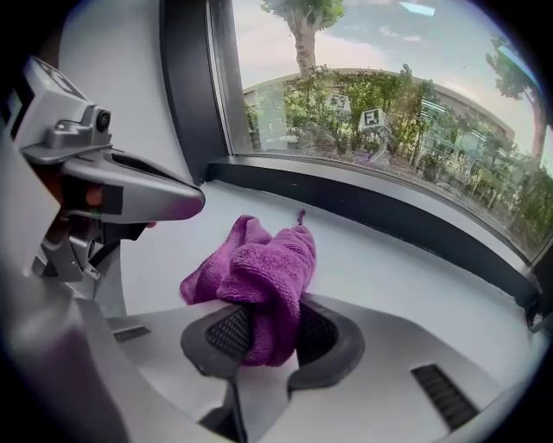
Judging from the image, how far is the spot at <355, 263> from the spot at <279, 111> (cm)? Roughly is fine. Number only. Answer: 31
For this image, determine the depth of the spot at <331, 275>. (in cm) Roughly is fine. Number only. Answer: 13
What is the depth value of the spot at <355, 263> (cm)? Roughly is fine. Number only. Answer: 13
So how far away from us is the spot at <232, 324> in this picture (cm)? Roughly is fine. Number only. Answer: 6
Along the viewing direction, how far away is the spot at <344, 248> (cm)? Roughly is fine. Number only. Answer: 15
How far is it from the spot at <160, 219> over to the spot at <344, 248> (cm)? Roughly is fine. Number only. Answer: 18
